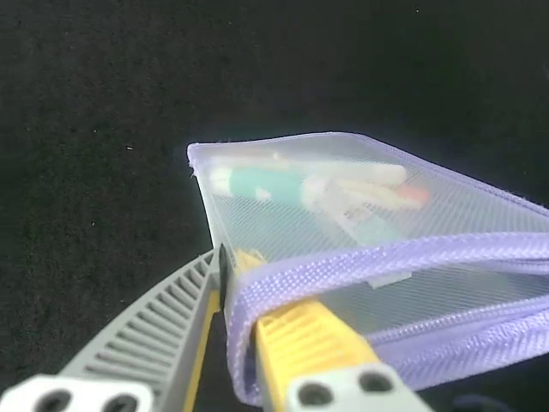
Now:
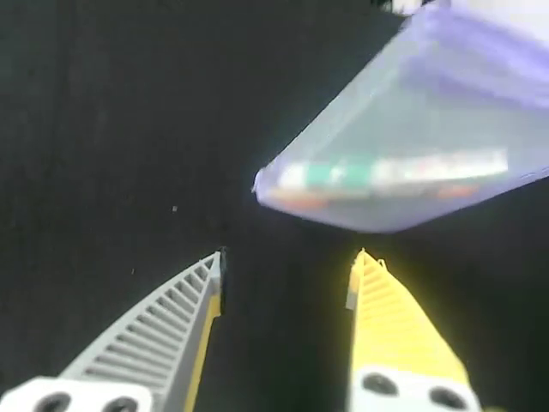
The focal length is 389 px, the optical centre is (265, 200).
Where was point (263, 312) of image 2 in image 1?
hidden
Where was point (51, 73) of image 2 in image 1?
out of view
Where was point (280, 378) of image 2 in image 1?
hidden
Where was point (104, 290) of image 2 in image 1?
[60, 253]
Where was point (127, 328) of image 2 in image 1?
on the gripper
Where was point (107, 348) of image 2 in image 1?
on the gripper
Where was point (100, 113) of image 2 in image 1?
[24, 54]
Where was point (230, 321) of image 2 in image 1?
hidden
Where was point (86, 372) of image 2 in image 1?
on the gripper
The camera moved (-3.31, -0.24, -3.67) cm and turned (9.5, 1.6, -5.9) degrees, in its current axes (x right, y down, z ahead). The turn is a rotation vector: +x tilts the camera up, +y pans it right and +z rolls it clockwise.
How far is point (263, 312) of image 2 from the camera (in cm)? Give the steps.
In image 1: hidden, so can't triangulate
Estimated depth ~ 31.9 cm
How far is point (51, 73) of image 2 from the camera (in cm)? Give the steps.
In image 1: out of view, so can't triangulate
Estimated depth ~ 32.1 cm
